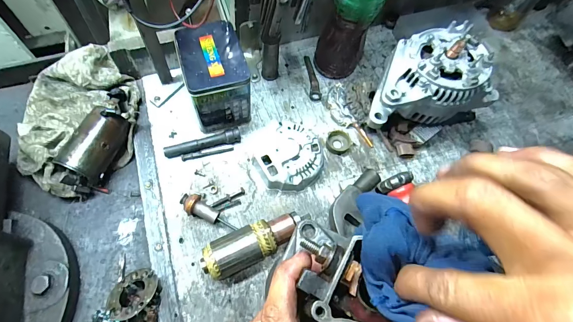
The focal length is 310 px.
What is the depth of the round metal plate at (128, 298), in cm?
41.6
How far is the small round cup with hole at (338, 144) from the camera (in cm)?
51.4
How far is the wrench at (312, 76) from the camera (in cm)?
58.2
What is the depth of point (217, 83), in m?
0.460
